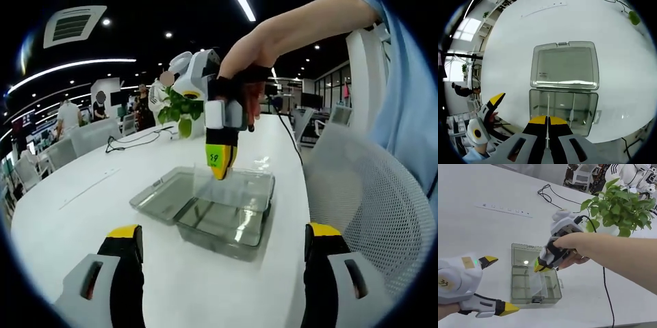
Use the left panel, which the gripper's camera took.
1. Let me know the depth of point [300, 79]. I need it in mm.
4717
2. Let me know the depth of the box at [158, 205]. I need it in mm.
226
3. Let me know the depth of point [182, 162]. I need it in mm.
454
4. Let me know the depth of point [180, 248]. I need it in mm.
176
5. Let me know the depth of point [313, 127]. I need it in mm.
2429
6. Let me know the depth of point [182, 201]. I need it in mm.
236
